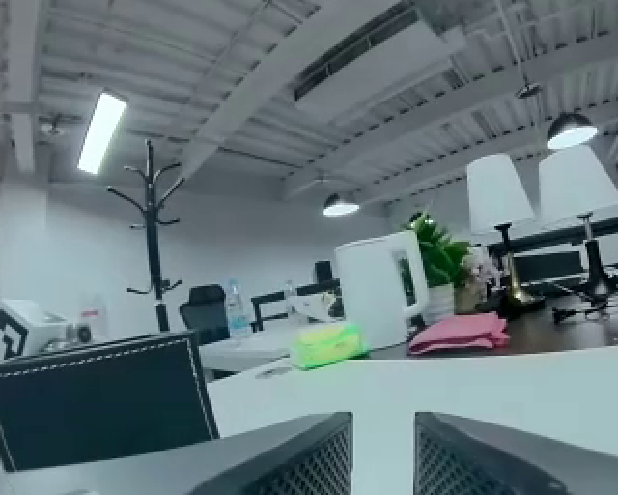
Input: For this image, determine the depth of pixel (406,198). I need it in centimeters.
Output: The depth is 518.3 cm.
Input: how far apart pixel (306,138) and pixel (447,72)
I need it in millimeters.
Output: approx 2030 mm
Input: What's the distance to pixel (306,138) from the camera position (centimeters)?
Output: The camera is 405.6 cm from pixel (306,138).
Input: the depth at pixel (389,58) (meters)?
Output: The depth is 2.254 m.
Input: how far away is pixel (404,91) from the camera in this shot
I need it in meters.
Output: About 3.229 m from the camera.
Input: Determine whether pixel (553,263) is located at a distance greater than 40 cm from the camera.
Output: Yes
